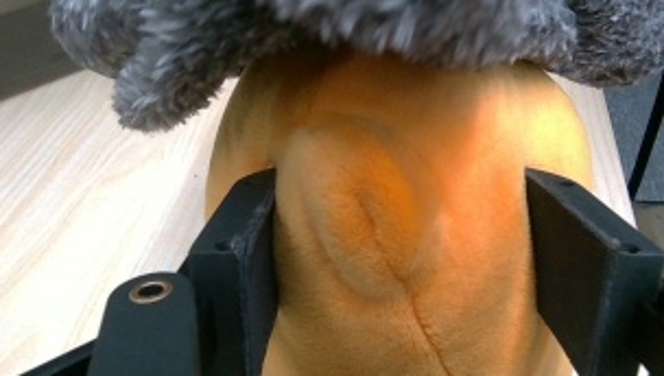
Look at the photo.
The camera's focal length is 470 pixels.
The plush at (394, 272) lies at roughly 79 mm from the camera.
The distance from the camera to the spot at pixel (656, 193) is 928 mm.
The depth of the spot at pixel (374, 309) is 81 mm.
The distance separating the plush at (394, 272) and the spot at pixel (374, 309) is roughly 7 mm.
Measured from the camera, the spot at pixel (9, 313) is 206 mm away.
